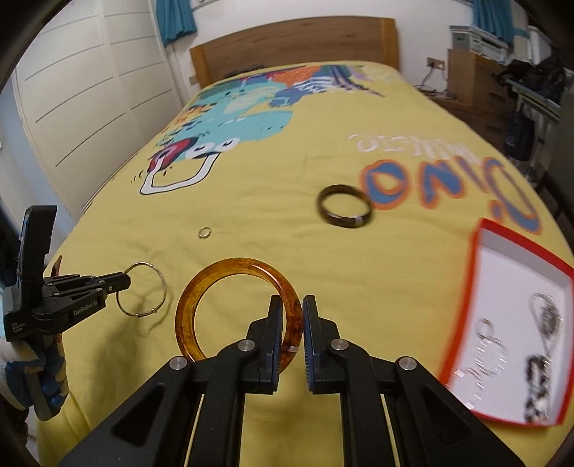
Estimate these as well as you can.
Give me the range from the camera to point (246,115). Answer in cm.
=> 68.0cm.
I need to know which is nearer the camera, point (251,131) or point (389,226).
=> Point (389,226).
Tell me how far into the scene point (452,177) sits, measured from the camera. Answer in cm.
=> 27.9cm.
From where this photo was taken, how far away is point (107,241)? Answer in cm.
=> 35.5cm.
